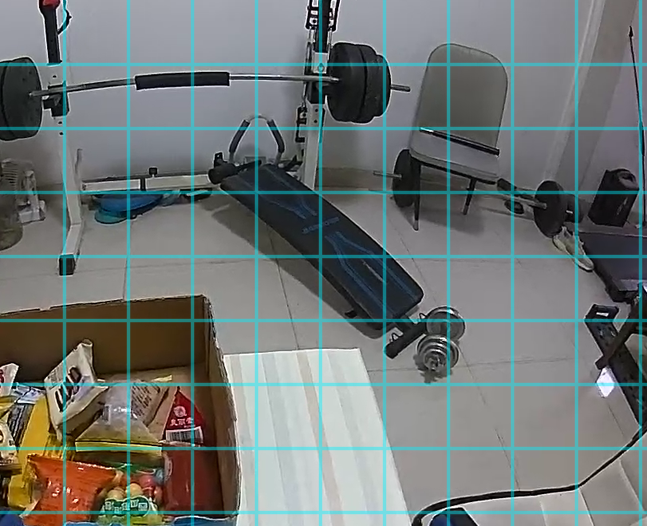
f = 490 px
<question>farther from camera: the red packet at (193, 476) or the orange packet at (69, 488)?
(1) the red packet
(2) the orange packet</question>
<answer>1</answer>
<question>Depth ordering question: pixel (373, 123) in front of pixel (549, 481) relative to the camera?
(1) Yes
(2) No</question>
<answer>2</answer>
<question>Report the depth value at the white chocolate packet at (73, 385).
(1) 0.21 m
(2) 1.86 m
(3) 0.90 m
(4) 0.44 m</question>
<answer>4</answer>
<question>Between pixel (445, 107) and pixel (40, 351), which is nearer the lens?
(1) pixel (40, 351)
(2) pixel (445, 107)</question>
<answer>1</answer>
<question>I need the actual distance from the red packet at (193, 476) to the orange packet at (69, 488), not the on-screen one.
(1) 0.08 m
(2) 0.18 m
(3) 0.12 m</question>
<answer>3</answer>
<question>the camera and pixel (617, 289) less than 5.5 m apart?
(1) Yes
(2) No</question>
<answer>1</answer>
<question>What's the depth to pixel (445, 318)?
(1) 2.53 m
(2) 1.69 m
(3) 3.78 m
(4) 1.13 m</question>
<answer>2</answer>
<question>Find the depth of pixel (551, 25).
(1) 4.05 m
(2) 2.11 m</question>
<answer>2</answer>
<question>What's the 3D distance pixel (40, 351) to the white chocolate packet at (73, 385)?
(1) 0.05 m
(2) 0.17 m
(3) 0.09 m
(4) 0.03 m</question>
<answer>3</answer>
